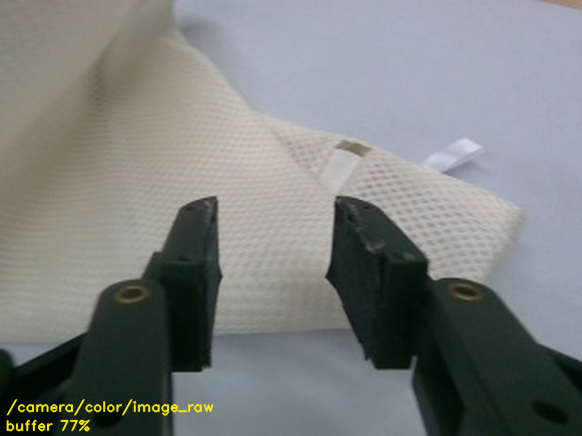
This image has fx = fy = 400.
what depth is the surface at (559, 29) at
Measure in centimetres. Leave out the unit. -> 23.1
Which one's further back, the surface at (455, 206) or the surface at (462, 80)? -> surface at (462, 80)
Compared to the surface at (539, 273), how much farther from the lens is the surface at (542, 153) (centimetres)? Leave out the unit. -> 2.8
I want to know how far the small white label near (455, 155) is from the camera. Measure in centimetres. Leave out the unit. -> 19.4
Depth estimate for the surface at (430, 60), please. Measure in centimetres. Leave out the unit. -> 23.0
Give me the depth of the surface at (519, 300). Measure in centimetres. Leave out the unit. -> 15.7
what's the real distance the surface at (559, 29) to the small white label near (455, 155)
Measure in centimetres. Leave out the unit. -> 10.8
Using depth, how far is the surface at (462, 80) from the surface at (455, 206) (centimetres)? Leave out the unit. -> 8.7
